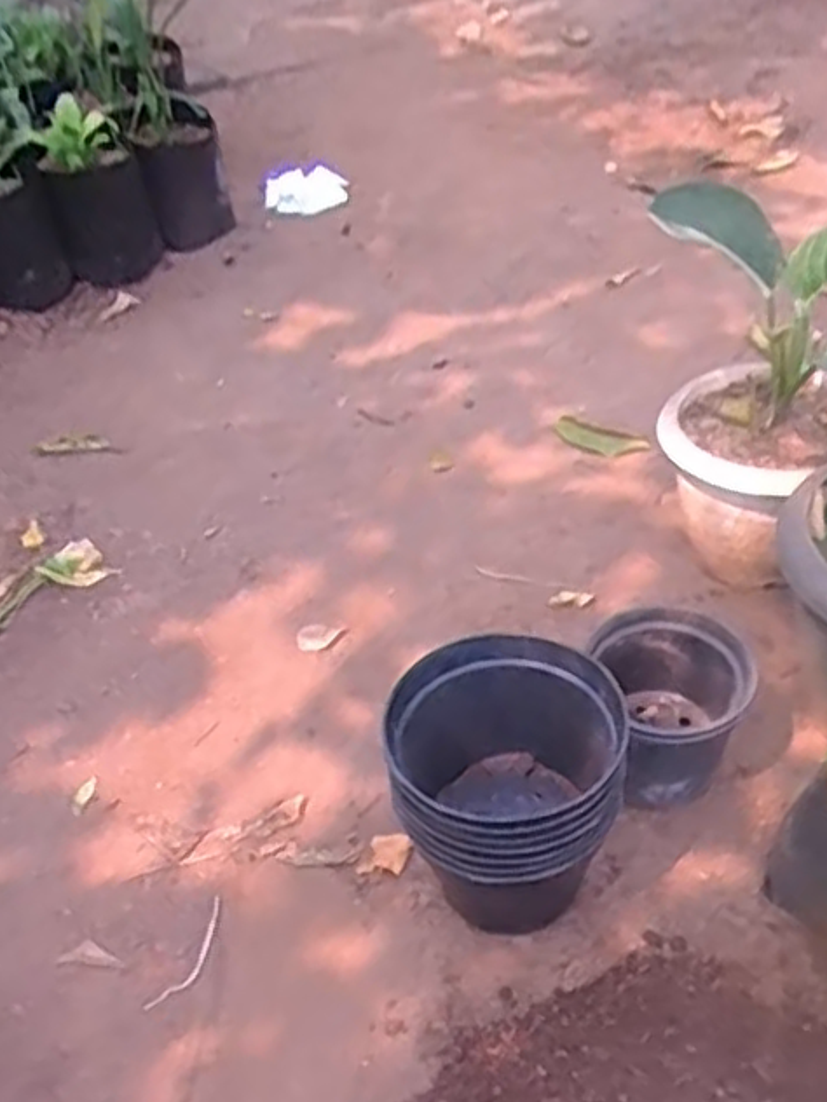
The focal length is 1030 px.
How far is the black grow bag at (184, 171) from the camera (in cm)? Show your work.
Opposite edges: (172, 93), (217, 239)
True span ≈ 21.7 cm
Span in the image = sqrt((217 - 172)^2 + (239 - 93)^2) = 153 px
Depth = focal length * true span / span in the image = 1030 * 21.7 / 153 = 146.1 cm
